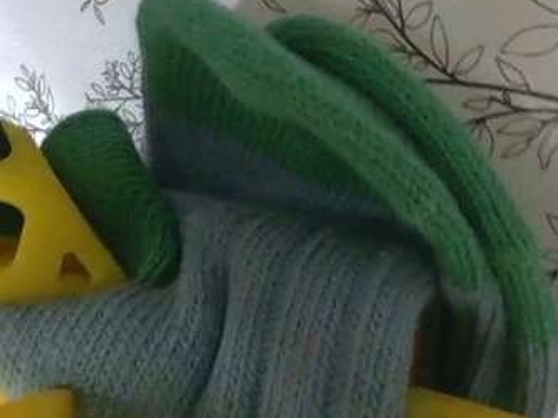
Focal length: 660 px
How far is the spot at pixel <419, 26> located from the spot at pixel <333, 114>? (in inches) Best guess: 1.2 in.
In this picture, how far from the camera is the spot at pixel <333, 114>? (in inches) 3.3 in.
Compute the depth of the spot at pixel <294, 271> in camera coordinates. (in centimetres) I'd estimate 8.7 cm.
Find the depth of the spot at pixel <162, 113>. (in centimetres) The camera is 11.5 cm from the spot at pixel <162, 113>.
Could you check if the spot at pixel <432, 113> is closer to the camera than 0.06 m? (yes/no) no
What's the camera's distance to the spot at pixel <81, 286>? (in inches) About 3.9 in.
